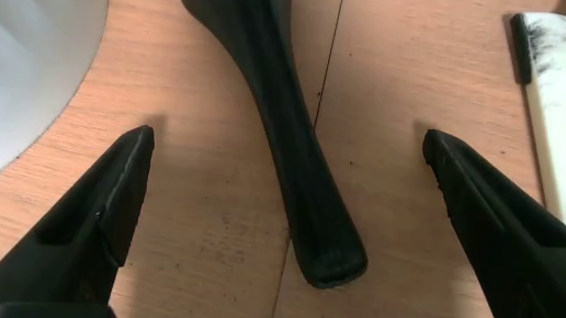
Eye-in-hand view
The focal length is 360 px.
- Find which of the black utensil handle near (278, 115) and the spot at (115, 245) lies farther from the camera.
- The black utensil handle near (278, 115)
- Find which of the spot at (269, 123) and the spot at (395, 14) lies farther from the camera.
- The spot at (395, 14)
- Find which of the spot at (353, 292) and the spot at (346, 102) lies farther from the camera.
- The spot at (346, 102)
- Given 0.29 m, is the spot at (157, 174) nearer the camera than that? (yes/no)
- Yes
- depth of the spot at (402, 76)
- 0.146 m
